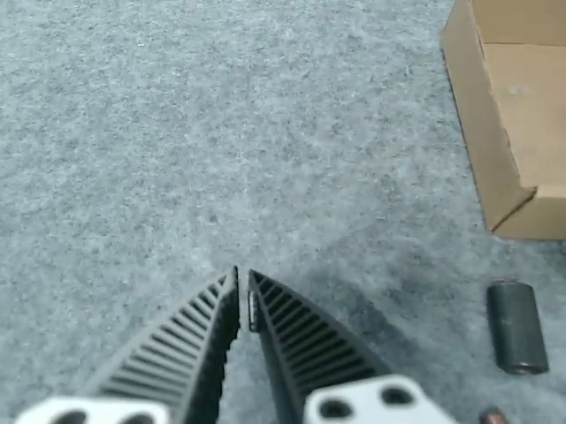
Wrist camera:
between the point at (33, 212) and the point at (203, 324) which is further from camera
Answer in JSON.
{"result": "point at (33, 212)"}

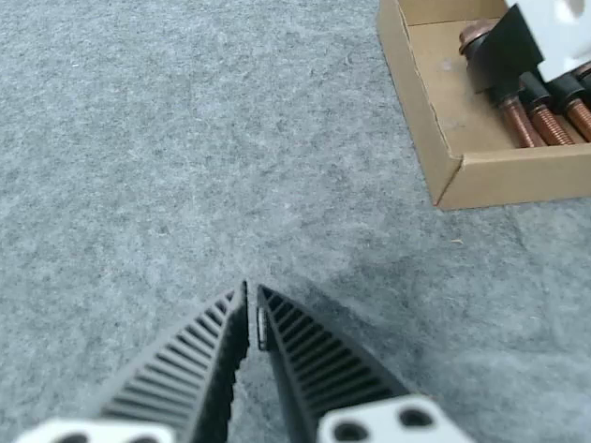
between the point at (143, 250) and the point at (332, 386) which is further from camera
Answer in JSON.
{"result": "point at (143, 250)"}

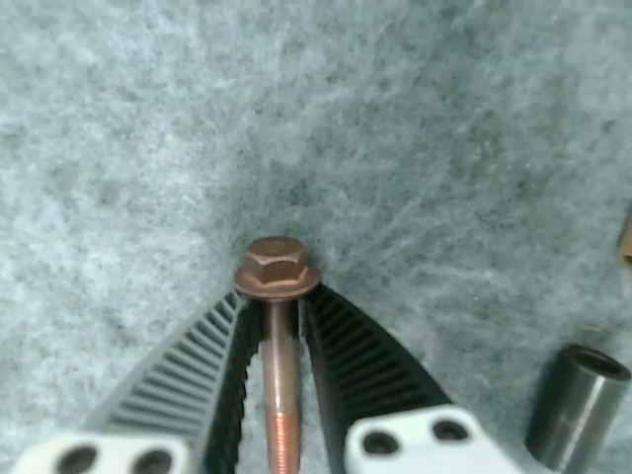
between the point at (158, 272) and the point at (106, 414) which is further from camera
Answer in JSON.
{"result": "point at (158, 272)"}

